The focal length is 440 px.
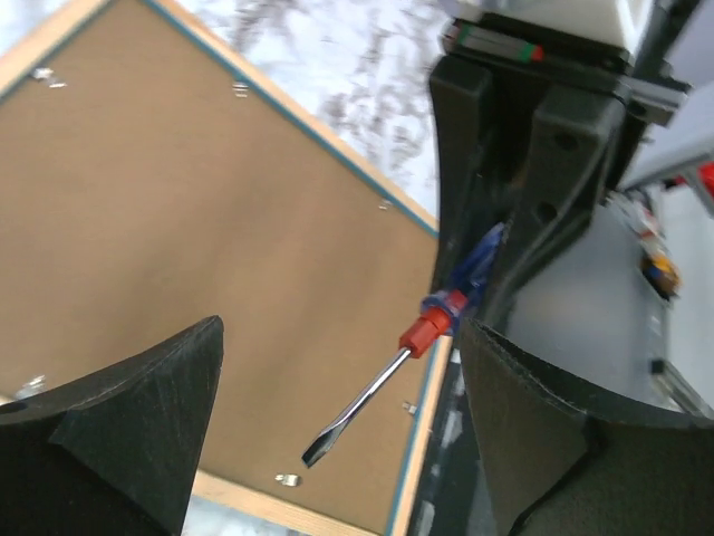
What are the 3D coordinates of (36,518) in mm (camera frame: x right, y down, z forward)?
(-50, 38, 67)

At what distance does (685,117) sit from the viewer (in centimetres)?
69.5

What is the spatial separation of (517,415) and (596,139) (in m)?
0.087

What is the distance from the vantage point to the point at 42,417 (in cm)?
6.7

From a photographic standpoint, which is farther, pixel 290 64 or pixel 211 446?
pixel 290 64

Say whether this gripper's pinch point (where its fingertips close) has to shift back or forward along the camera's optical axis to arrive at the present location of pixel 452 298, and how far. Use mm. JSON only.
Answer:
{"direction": "forward", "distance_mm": 47}

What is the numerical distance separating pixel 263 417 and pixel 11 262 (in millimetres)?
197

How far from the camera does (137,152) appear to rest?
331mm

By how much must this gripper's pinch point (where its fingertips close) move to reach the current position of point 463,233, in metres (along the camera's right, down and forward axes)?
(0.052, -0.036, 0.044)

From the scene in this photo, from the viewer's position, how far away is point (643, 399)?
74.6cm

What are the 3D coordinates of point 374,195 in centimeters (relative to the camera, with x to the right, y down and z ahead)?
(1.4, -8.3, 46.8)

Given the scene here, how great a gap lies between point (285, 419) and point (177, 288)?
0.132 meters

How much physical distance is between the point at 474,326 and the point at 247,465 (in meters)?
0.257

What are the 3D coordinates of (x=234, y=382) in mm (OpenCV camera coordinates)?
(-96, 83, 332)

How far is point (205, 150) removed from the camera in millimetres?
366

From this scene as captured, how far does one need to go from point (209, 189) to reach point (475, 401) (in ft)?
0.979

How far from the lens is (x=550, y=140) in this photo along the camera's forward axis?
0.139 m

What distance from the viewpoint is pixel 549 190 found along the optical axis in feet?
0.507

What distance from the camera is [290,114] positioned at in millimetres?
419

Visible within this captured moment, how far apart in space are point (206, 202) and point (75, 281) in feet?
0.369

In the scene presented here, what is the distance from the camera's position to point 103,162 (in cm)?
31.3

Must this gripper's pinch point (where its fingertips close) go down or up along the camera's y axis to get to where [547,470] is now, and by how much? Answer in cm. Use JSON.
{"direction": "down", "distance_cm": 1.8}

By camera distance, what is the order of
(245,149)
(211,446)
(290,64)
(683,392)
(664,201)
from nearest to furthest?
(211,446) < (245,149) < (290,64) < (683,392) < (664,201)

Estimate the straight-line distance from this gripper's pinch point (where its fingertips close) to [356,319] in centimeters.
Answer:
26.6

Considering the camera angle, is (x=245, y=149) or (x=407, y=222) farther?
(x=407, y=222)

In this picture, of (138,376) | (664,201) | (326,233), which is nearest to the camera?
(138,376)

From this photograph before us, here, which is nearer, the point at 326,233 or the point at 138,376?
the point at 138,376
